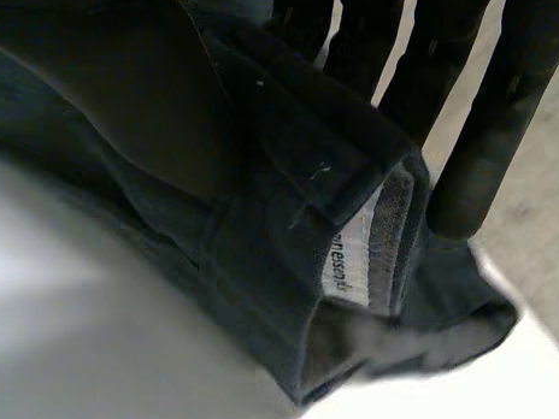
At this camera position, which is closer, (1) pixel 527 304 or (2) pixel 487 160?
(2) pixel 487 160

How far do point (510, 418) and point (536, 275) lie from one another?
0.293 metres

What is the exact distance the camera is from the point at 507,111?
0.114 metres

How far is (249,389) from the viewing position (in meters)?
0.206

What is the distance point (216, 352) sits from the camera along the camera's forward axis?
0.678 ft

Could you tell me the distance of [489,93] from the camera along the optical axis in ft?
0.380

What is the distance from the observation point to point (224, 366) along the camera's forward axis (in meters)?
0.204

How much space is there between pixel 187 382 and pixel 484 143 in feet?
0.468

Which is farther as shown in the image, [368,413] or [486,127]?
[368,413]

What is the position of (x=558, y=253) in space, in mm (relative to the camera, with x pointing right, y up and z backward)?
(351, -55, -573)

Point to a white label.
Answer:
(345,265)

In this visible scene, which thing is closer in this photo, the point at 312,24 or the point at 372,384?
the point at 312,24

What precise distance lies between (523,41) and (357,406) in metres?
0.199

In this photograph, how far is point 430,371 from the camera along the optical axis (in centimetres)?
31.4

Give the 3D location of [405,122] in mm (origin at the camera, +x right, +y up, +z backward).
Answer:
(35, 24, -132)

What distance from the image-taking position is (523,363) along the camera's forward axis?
0.446m

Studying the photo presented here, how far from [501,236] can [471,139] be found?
0.555 meters

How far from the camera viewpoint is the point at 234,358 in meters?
0.211

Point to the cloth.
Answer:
(252,180)
